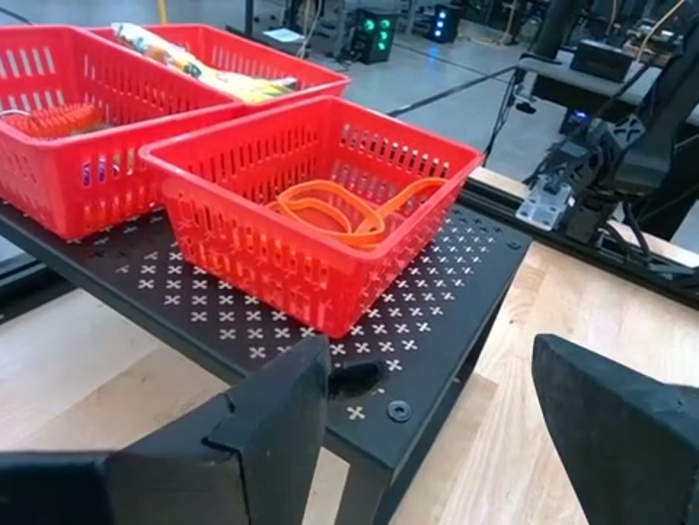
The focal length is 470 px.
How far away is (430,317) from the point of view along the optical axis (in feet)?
0.757

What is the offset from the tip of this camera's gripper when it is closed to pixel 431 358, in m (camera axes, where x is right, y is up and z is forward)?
(0.017, -0.023, 0.100)

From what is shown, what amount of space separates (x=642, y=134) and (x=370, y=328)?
1.468ft

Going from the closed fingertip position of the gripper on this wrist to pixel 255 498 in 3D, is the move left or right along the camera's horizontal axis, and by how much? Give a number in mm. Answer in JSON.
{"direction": "left", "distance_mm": 32}

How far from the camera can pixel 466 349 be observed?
0.718 ft

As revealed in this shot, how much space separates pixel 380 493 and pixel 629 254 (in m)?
0.544

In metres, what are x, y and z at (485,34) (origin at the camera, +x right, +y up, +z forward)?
(1.825, 3.047, 6.166)

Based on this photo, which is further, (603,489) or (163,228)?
(163,228)

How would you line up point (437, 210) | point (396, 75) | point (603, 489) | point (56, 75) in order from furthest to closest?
point (396, 75), point (56, 75), point (437, 210), point (603, 489)

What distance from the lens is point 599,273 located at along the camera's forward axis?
56.7 cm

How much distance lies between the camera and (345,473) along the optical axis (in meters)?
0.305

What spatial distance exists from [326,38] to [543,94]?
4.083m

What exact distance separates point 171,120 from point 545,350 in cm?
20.1

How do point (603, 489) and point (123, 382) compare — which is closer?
point (603, 489)

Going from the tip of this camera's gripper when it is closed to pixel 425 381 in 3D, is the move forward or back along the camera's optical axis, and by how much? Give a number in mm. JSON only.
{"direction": "forward", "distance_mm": 89}

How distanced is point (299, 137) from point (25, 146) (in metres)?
0.140

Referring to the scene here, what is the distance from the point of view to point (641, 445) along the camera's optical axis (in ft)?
0.212

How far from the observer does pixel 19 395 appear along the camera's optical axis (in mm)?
317

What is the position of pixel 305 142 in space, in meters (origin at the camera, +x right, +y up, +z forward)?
(-0.027, 0.074, 0.297)

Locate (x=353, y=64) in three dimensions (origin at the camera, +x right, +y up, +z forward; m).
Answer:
(0.044, 1.880, 4.514)

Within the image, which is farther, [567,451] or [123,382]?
[123,382]

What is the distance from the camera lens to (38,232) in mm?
232

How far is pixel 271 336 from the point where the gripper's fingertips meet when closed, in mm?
110

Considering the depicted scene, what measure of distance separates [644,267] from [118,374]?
0.575 m

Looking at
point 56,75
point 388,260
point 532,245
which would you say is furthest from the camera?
point 532,245

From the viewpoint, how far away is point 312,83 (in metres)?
0.359

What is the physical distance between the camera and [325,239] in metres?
0.168
